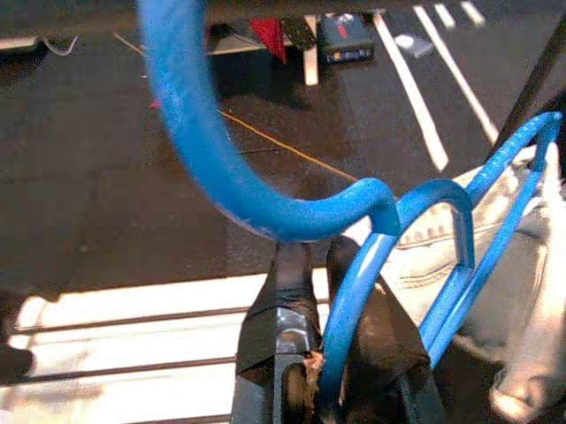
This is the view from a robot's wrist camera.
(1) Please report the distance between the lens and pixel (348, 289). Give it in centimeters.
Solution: 6.9
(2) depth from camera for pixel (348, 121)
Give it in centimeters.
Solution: 122.3
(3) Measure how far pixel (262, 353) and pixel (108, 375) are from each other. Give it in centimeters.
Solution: 99.0
